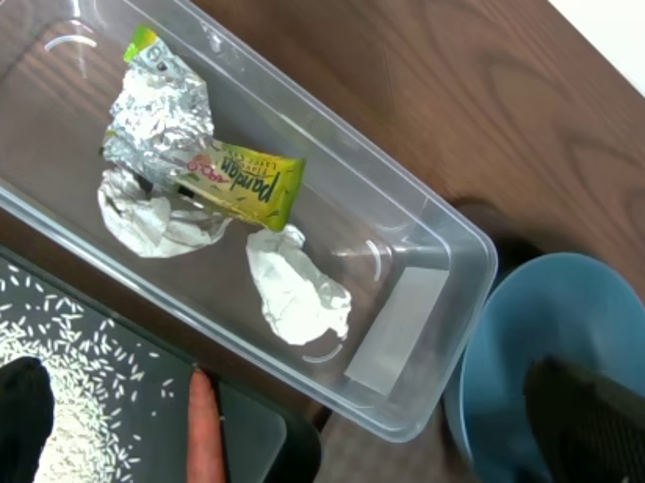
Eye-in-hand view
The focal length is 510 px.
**Question:** So how far away from us is the yellow-green wrapper @ (248, 180) in this picture? In cm, please. No need to be exact.
**Answer:** 32

**Question:** Distance between end-effector fingertips and the blue plate @ (565, 311)? In cm, please. No need to be exact.
**Answer:** 42

**Question:** Does the end effector need a leftward or rightward shift to align with the yellow-green wrapper @ (248, 180)?
**Answer:** left

